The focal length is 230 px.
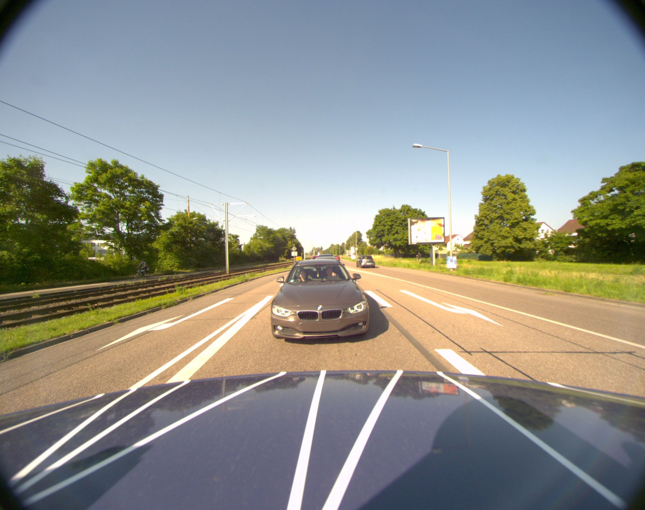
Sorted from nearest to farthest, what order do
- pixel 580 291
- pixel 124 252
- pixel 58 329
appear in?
pixel 58 329 → pixel 580 291 → pixel 124 252

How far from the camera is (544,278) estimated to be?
1179 centimetres

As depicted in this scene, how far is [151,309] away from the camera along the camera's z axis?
757 cm

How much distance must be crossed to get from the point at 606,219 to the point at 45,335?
41361 millimetres

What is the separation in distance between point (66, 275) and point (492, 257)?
2465 inches

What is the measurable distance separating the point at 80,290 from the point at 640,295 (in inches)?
1044

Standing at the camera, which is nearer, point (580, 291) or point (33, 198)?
point (580, 291)

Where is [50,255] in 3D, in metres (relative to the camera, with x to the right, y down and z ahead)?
(-20.39, -0.16, 16.93)

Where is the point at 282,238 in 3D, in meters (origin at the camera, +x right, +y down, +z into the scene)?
(-14.64, -6.68, 79.65)

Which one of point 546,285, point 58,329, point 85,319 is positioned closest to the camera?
point 58,329

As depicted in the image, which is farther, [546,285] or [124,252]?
[124,252]

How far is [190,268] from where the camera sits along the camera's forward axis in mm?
32667

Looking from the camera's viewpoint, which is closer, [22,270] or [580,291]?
[580,291]

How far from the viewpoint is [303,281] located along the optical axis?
19.2ft

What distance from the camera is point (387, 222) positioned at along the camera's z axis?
5863 centimetres

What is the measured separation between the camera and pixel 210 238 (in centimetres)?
3762

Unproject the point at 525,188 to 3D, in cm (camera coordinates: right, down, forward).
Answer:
(3334, -1132, 3745)

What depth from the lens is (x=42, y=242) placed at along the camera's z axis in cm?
1612

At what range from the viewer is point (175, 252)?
33506mm

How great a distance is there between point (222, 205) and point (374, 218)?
5052 cm

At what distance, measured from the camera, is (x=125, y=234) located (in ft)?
78.5

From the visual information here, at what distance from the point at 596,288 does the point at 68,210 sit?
3076 centimetres

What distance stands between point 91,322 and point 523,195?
5101 centimetres
